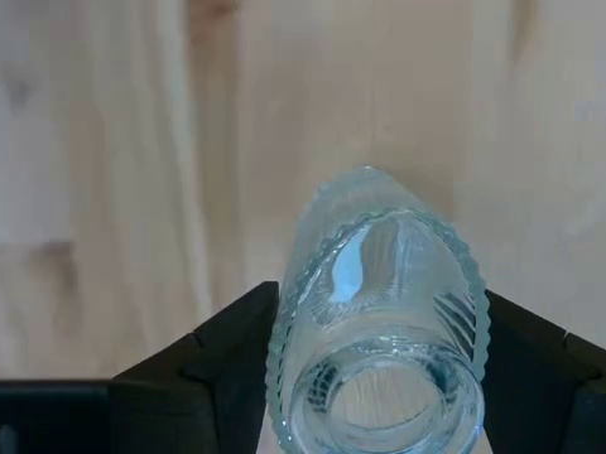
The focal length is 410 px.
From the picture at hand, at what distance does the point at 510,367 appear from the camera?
74 millimetres

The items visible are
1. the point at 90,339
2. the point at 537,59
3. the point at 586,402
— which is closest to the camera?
the point at 586,402

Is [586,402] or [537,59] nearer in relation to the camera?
[586,402]

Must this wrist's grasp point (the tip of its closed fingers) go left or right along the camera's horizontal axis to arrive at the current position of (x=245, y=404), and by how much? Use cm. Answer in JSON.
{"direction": "left", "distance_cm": 2.9}

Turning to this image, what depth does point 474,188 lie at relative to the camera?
5.77 inches

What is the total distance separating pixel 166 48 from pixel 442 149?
0.314 ft

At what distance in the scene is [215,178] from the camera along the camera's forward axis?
0.462ft

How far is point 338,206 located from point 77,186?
8.6 centimetres

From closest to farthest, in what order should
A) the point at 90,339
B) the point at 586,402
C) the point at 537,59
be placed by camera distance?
the point at 586,402
the point at 537,59
the point at 90,339

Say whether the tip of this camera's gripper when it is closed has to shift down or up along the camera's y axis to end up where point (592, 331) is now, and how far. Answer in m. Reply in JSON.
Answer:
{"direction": "down", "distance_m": 0.026}

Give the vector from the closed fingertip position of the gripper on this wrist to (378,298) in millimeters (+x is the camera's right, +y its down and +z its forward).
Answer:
(-4, -6, -31)

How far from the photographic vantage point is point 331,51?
13.0 centimetres

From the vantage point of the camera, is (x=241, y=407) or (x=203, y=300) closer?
(x=241, y=407)

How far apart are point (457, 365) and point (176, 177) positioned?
10.6 centimetres

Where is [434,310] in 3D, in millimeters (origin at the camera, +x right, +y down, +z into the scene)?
(25, 16, 76)

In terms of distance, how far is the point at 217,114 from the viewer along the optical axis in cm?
13.5

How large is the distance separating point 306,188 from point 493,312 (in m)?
0.08

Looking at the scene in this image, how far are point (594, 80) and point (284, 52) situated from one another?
109 millimetres

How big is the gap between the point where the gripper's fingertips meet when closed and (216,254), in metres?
0.07

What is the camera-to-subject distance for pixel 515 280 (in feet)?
0.52

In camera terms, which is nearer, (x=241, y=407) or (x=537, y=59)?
(x=241, y=407)

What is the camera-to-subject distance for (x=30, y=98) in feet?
0.43

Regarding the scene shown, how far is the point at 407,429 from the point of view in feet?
0.27

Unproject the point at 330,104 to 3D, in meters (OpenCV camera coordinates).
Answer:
(0.009, -0.041, 0.135)

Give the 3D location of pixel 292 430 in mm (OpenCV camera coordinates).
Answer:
(-2, 41, 81)

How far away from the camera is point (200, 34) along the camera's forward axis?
12.7 cm

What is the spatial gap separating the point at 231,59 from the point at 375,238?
0.269 ft
